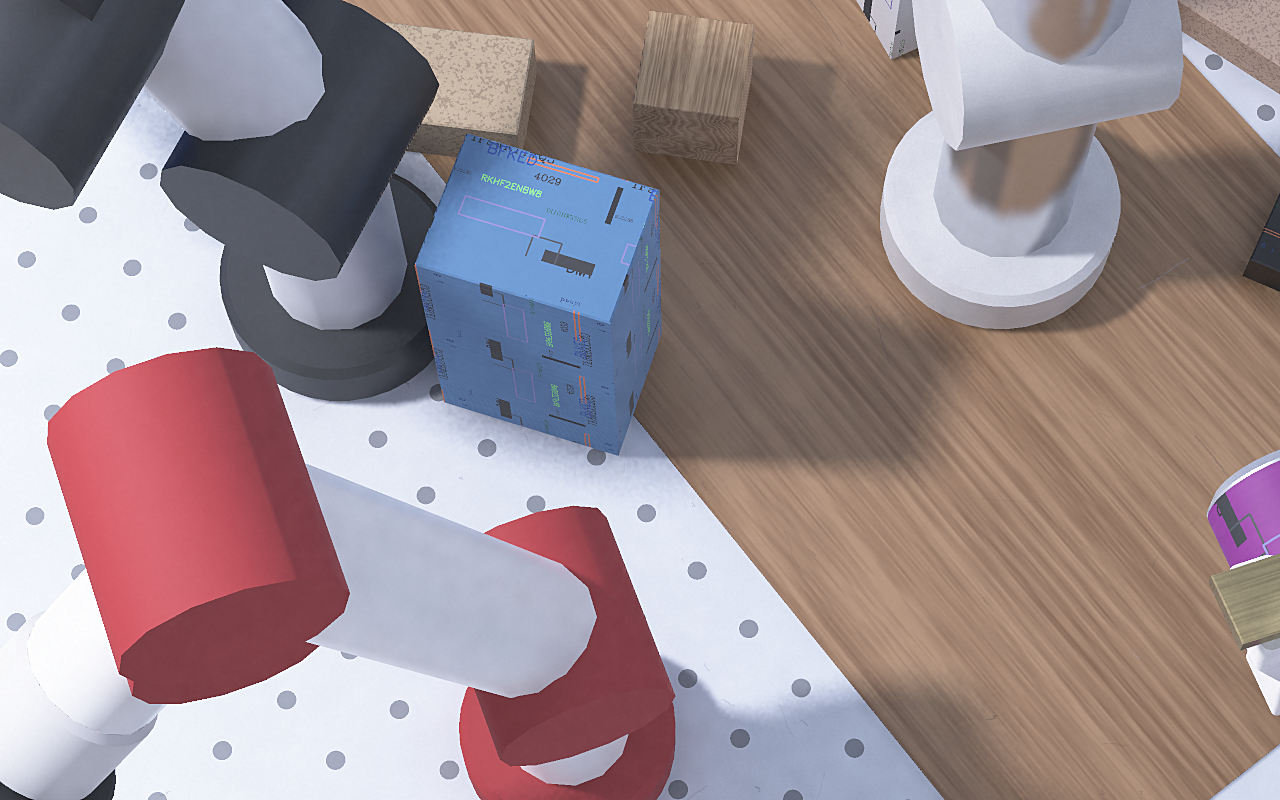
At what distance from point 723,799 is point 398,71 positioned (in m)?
0.358

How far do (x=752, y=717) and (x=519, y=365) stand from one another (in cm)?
19.3

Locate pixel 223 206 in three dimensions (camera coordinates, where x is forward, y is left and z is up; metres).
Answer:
(1.182, 0.174, 0.081)

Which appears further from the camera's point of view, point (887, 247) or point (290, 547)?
point (887, 247)

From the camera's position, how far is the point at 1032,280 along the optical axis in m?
1.323

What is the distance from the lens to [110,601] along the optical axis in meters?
0.844

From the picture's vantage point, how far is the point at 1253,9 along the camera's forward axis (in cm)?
138.5

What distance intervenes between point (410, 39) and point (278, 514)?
1.867ft

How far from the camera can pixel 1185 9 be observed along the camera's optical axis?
1.389m

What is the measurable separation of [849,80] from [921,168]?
0.080m

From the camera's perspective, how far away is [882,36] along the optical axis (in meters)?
1.401

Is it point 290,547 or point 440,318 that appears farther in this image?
point 440,318

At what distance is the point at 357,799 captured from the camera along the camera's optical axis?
4.183ft

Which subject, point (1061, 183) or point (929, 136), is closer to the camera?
point (1061, 183)

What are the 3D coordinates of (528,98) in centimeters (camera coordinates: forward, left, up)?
(138.3, 5.5, 14.7)

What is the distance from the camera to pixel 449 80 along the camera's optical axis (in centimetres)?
136.6

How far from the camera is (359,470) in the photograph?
4.369 ft
